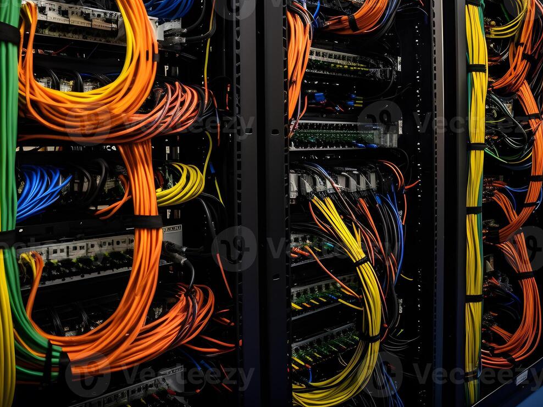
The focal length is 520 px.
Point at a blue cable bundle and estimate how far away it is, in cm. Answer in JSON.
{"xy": [38, 189], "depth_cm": 102.1}
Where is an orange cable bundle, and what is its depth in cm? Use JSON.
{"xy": [535, 172], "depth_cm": 185.7}
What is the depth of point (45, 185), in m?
1.027
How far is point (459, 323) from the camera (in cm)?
153.8
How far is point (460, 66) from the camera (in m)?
1.555
